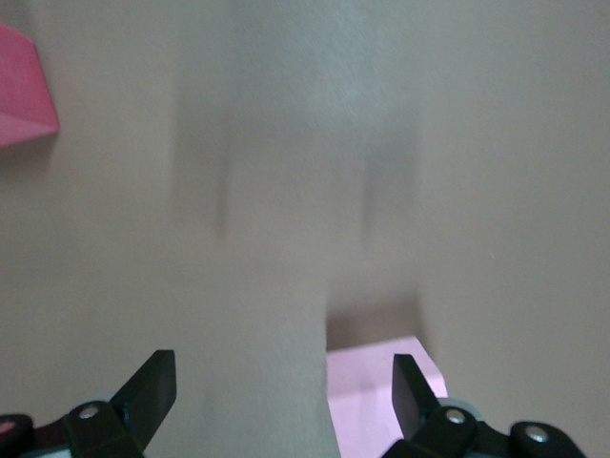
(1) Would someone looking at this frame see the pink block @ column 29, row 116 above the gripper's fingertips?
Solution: Yes.
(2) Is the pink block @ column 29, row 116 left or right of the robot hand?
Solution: Left.
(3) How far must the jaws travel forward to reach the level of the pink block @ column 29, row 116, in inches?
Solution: Approx. 2.6 inches.
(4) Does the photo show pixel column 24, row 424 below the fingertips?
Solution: Yes.
